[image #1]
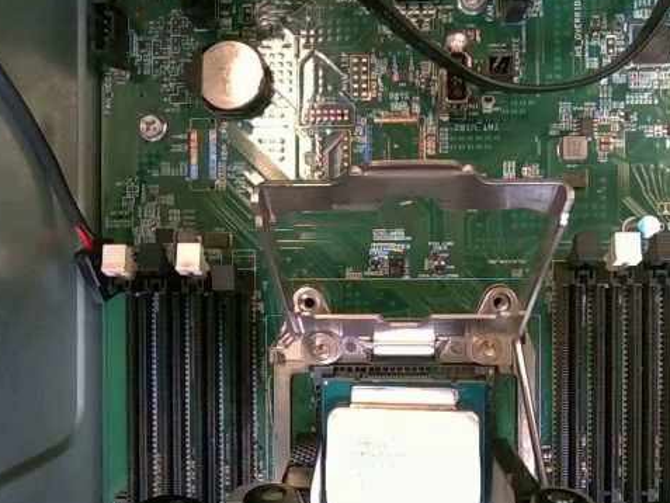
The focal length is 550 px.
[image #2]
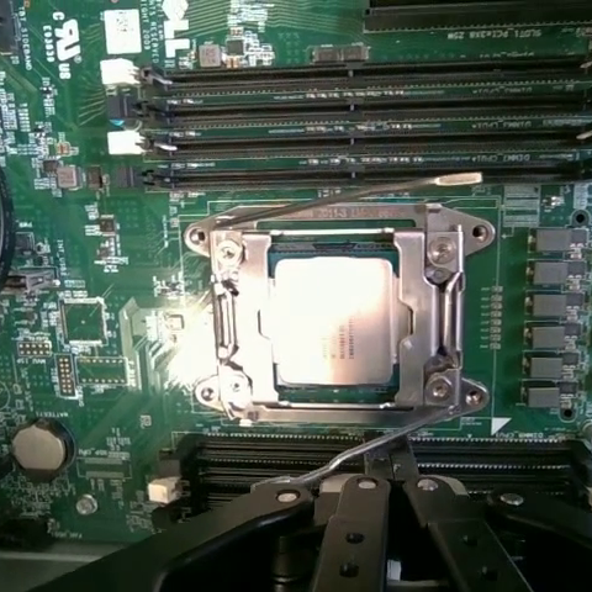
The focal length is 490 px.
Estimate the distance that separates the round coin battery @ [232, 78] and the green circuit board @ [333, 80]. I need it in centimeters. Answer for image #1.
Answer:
3 centimeters
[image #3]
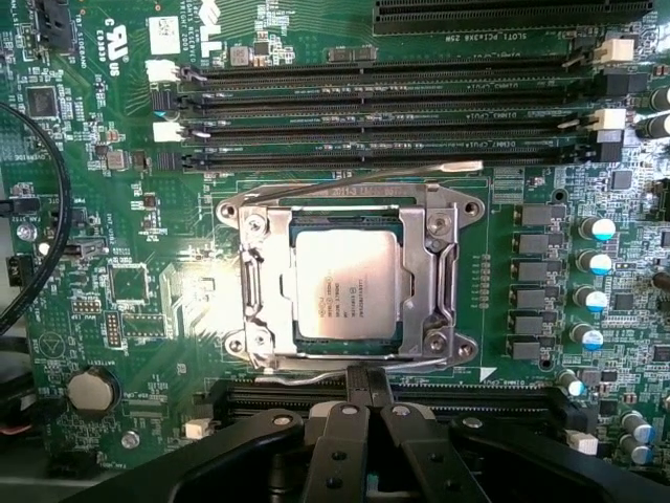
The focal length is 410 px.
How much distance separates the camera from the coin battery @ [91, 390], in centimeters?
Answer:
18 centimeters
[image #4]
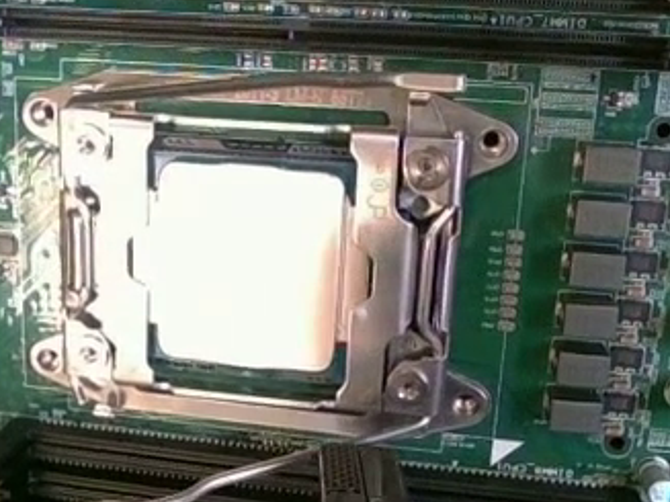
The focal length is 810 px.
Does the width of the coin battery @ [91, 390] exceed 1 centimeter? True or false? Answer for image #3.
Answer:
true
